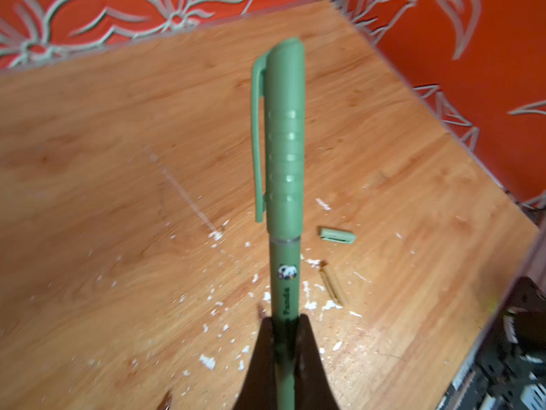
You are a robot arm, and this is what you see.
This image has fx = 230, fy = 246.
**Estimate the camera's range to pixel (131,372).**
approx. 0.263 meters

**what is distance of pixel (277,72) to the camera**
approx. 0.067 meters

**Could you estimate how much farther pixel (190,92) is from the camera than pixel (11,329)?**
approx. 0.145 meters

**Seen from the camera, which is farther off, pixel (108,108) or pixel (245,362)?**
pixel (108,108)

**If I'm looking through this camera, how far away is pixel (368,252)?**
approx. 0.366 meters

